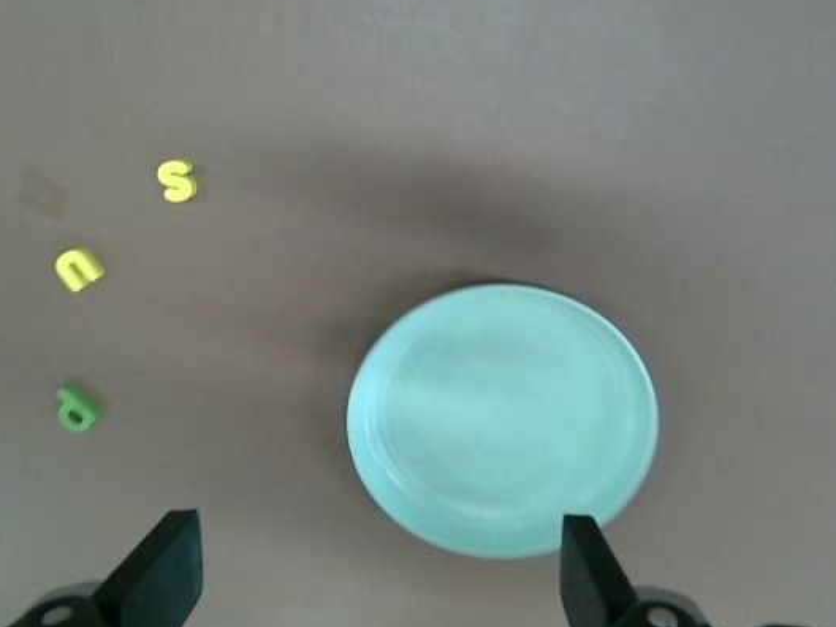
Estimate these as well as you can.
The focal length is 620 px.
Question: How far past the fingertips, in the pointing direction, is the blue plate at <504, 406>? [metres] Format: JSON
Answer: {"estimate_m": 0.248}

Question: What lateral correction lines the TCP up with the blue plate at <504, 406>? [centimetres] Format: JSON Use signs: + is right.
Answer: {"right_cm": 6.4}

